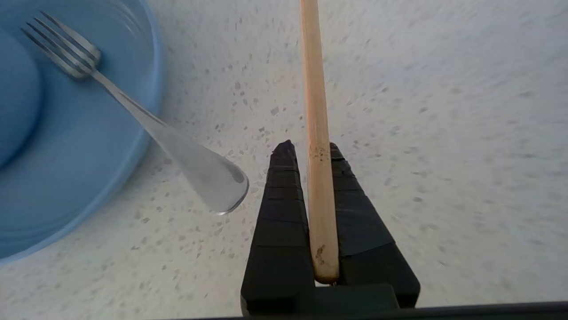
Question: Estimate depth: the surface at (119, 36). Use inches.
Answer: 7.9 in

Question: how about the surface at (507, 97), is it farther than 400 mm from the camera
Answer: no

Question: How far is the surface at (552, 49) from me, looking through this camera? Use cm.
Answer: 15.0 cm

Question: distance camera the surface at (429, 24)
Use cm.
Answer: 16.6 cm

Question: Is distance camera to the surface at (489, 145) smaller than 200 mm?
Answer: yes

